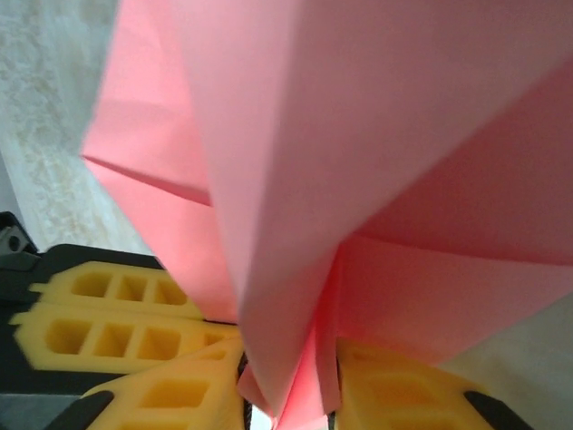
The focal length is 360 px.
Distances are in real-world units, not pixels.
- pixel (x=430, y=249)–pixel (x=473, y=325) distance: 2.0 centimetres
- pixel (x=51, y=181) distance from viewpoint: 32.3 centimetres
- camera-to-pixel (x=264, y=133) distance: 6.1 centimetres
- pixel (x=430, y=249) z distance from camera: 7.1 centimetres
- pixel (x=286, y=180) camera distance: 6.1 centimetres
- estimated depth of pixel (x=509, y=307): 7.0 centimetres
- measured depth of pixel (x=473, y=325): 7.5 centimetres
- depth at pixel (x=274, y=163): 6.1 centimetres
